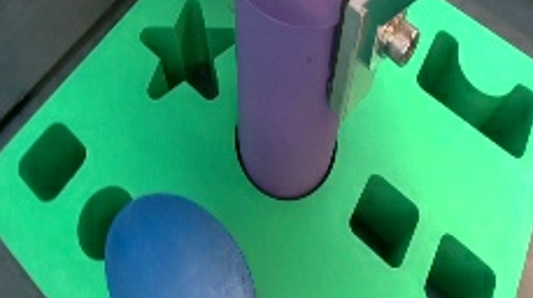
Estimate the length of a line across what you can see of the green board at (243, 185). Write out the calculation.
Real span ≈ 24.6 cm
Edge pixels: (26, 127), (523, 260)
Span in the image = √((523 − 26)² + (260 − 127)²) = 514 px
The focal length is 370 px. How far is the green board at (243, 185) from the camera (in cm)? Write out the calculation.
Depth = focal length × real span / span in the image = 370 × 24.6 / 514 = 17.7 cm
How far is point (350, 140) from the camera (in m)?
0.187
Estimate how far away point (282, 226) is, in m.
0.168
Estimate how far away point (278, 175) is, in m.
0.169
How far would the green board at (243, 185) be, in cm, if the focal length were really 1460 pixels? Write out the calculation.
Depth = focal length × real span / span in the image = 1460 × 24.6 / 514 = 69.9 cm
